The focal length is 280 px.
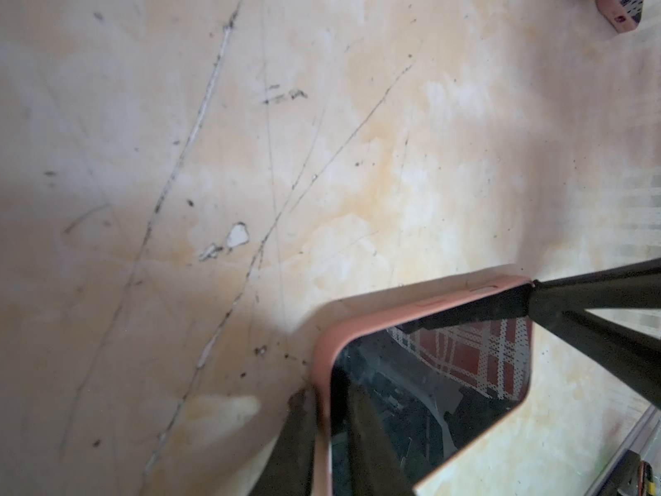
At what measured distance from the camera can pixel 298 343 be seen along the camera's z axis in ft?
0.321

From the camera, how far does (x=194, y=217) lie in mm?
78

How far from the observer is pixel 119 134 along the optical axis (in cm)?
6.8

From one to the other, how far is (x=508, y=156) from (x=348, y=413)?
15.5 centimetres

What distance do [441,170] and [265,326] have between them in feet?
0.333

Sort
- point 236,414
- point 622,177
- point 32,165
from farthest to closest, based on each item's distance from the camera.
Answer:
point 622,177 → point 236,414 → point 32,165

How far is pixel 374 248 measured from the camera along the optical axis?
0.113 meters

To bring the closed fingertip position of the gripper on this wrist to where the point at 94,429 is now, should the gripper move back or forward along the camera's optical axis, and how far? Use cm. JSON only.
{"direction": "back", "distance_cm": 2.5}

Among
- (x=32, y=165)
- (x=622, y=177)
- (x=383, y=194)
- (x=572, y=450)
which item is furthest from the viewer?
(x=622, y=177)

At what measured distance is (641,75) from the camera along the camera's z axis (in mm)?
289

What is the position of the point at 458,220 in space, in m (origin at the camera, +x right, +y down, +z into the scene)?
(0.064, -0.013, 0.140)

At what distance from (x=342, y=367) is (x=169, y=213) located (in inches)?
2.73

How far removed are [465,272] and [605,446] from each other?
1.065 feet

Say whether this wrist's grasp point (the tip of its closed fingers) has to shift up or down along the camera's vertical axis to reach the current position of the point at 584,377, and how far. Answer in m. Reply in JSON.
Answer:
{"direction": "down", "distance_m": 0.058}

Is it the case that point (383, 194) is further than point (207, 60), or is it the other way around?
point (383, 194)

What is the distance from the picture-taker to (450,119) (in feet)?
0.434

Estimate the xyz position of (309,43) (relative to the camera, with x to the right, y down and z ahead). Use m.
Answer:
(-0.007, -0.064, 0.093)

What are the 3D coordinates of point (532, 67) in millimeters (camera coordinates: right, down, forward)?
(123, -103, 170)

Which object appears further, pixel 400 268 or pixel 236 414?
pixel 400 268

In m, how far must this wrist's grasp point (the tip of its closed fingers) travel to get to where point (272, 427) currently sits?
0.020

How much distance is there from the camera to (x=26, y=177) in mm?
60

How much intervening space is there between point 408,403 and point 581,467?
0.930 feet

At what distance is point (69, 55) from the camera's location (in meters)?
0.063

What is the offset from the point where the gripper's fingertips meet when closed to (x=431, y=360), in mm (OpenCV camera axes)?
(44, -6, 25)

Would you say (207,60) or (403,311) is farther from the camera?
(403,311)

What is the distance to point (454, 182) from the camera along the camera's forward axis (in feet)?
0.448

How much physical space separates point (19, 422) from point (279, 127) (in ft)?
0.306
